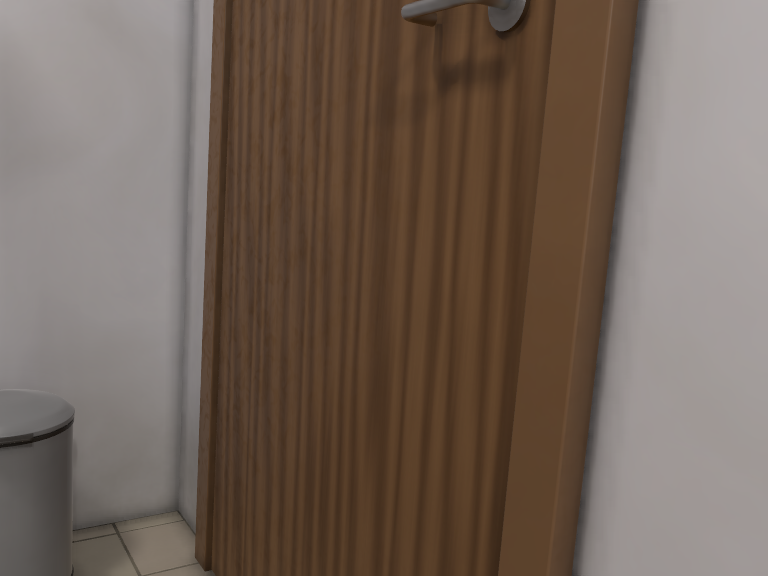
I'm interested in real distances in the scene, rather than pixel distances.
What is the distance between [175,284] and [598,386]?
1228 mm

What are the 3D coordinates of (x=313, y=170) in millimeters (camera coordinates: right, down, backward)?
(-106, -177, -1081)

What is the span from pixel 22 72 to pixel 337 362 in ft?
3.094

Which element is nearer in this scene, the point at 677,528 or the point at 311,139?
the point at 677,528

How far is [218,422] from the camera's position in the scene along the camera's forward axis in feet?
4.769

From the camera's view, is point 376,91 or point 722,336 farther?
point 376,91

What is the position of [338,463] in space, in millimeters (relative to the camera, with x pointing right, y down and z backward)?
(-66, 253, -1035)

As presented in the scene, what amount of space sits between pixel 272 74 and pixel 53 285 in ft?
2.334

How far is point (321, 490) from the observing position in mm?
1081

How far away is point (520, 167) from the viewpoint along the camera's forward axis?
0.709m

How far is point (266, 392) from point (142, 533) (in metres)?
0.655

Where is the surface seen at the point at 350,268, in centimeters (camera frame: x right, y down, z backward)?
(-4.6, -2.7, -99.4)

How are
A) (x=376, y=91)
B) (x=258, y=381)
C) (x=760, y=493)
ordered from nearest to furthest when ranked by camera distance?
(x=760, y=493) → (x=376, y=91) → (x=258, y=381)

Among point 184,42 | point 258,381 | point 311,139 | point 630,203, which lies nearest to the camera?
point 630,203

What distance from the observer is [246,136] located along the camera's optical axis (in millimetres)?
1299

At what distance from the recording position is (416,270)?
86.2 centimetres

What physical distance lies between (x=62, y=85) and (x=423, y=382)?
108.6cm

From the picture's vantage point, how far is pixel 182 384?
1.723m

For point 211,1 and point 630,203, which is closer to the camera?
point 630,203

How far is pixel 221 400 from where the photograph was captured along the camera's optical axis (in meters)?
1.436

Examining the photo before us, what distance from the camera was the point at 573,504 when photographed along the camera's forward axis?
0.675 m

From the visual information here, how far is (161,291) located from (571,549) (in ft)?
4.009

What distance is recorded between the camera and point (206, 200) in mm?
1552
